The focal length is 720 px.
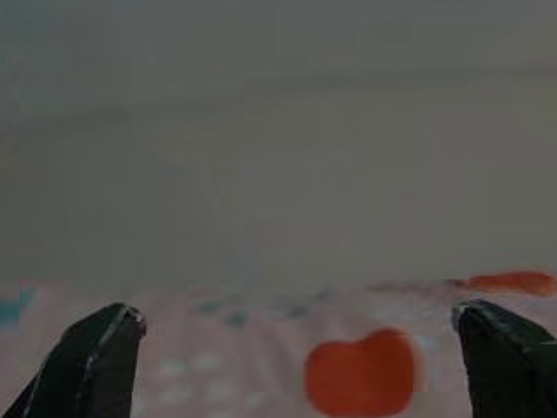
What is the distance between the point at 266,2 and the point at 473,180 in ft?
1.115

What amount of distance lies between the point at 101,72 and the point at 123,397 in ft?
2.934

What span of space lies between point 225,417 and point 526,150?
0.570 metres

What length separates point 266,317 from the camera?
0.433m

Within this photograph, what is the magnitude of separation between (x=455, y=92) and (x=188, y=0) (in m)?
0.352

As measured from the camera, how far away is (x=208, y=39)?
925 millimetres

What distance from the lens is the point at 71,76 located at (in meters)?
0.946

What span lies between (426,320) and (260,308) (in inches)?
4.18

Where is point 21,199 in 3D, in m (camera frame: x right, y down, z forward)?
(-0.305, -0.011, 0.840)

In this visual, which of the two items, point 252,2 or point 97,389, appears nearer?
point 97,389

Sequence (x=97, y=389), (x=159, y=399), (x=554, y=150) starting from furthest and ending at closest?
(x=554, y=150), (x=159, y=399), (x=97, y=389)

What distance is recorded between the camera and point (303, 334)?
1.332 ft

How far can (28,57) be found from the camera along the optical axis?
36.51 inches

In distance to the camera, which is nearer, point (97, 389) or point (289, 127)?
point (97, 389)

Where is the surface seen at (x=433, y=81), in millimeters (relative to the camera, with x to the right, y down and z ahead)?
(198, -164, 952)

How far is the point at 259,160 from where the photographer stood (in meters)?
0.834

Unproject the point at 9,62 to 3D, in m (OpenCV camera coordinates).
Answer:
(-0.351, -0.190, 0.932)

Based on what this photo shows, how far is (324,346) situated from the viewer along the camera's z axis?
39.1 cm

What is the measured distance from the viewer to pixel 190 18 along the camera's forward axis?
2.978ft

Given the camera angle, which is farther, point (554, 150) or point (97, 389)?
point (554, 150)

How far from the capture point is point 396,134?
0.853 m

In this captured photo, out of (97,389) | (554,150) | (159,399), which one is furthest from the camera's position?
(554,150)

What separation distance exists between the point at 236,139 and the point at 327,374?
1.772 feet
